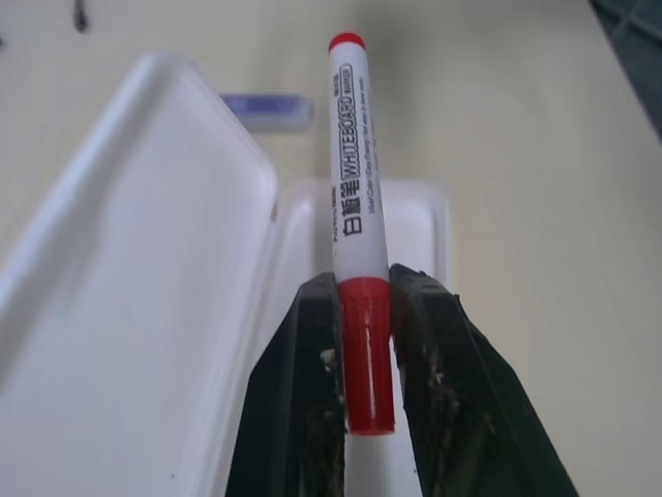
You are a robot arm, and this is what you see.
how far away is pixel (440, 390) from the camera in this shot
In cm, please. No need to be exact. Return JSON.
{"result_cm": 6}

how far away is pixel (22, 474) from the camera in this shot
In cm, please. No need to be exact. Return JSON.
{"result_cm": 10}

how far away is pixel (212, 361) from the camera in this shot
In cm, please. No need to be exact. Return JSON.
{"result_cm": 17}

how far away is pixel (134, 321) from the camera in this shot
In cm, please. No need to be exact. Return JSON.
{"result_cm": 14}

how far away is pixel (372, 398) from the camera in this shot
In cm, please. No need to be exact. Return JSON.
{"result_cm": 9}

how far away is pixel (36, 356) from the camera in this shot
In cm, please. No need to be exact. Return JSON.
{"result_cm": 11}

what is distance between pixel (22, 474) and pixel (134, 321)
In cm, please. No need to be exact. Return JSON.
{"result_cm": 5}

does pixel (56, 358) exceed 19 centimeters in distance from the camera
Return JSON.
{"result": false}

